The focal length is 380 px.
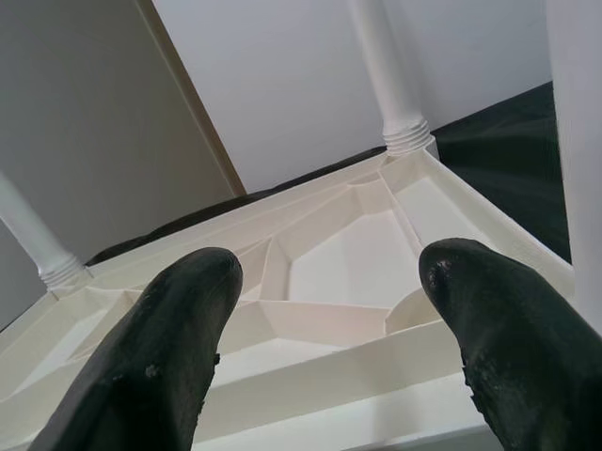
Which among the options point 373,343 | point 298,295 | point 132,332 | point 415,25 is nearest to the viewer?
point 132,332

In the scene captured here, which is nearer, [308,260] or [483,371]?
[483,371]

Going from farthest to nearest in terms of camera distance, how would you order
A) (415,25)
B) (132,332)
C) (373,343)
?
(415,25)
(373,343)
(132,332)

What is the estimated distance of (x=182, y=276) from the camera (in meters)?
0.077

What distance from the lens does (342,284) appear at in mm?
263

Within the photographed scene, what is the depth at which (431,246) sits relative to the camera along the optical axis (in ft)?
0.333

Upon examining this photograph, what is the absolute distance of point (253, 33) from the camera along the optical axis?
0.532 meters

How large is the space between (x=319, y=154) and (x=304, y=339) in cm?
38.2

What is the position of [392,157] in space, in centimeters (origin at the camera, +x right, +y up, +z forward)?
(10.2, 7.1, 42.4)

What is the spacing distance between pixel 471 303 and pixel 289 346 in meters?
0.167

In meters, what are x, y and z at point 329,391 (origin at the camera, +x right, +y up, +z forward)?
(0.013, -0.078, 0.173)

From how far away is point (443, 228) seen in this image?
26.3cm

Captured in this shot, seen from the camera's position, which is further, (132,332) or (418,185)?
(418,185)

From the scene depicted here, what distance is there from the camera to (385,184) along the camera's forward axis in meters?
0.365

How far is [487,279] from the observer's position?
0.075 metres

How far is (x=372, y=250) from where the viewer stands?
293 mm

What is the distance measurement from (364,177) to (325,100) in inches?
7.56

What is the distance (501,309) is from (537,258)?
0.118m

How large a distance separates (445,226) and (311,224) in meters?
0.121

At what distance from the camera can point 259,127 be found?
1.916 ft

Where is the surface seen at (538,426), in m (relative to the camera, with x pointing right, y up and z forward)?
(0.039, -0.034, 0.063)

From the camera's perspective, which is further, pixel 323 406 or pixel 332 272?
pixel 332 272

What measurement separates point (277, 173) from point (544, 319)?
551 mm
